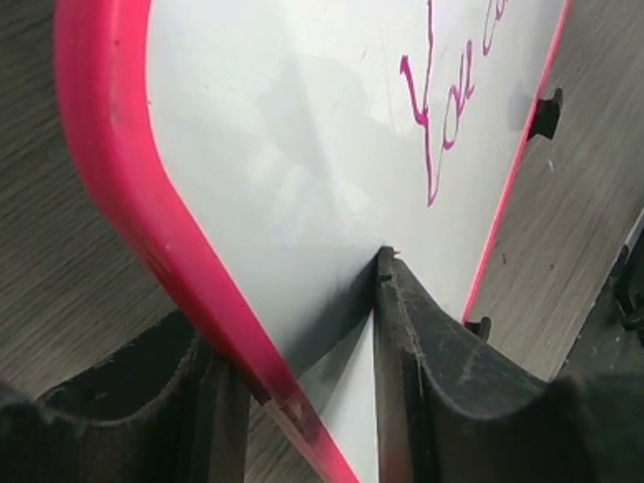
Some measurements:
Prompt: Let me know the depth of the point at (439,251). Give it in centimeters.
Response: 22.3 cm

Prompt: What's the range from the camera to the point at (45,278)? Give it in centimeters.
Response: 21.4 cm

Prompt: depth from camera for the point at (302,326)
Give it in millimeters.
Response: 123 mm

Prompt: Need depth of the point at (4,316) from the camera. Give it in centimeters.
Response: 20.5 cm

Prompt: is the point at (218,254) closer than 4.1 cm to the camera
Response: no

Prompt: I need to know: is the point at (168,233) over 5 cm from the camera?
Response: yes

